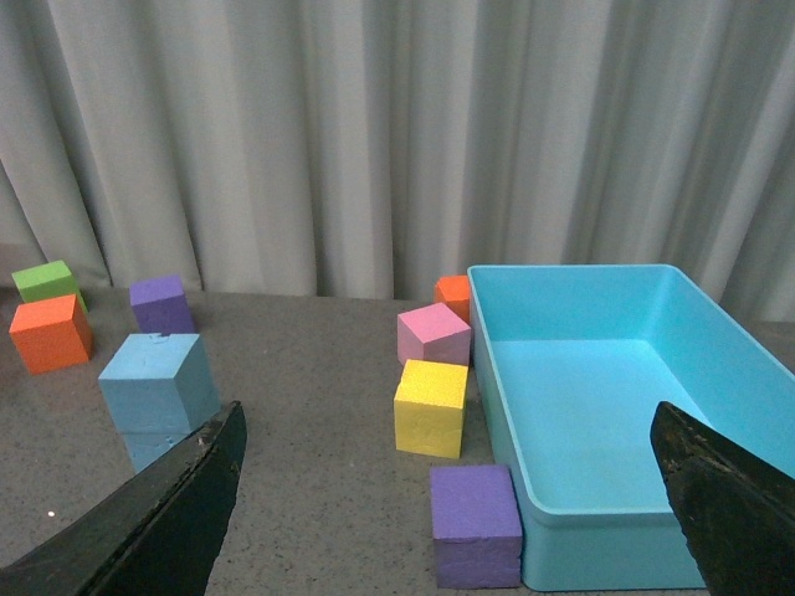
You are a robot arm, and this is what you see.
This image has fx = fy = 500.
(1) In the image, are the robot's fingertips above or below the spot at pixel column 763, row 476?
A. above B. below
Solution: A.
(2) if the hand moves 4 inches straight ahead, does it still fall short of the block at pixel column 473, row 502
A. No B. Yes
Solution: B.
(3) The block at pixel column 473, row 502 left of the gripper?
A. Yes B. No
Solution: B.
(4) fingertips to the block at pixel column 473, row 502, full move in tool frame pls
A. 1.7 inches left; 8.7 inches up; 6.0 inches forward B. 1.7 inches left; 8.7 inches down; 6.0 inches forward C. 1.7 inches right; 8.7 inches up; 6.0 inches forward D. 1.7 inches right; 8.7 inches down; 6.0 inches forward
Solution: D.
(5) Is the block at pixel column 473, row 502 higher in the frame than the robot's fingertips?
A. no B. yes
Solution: A.
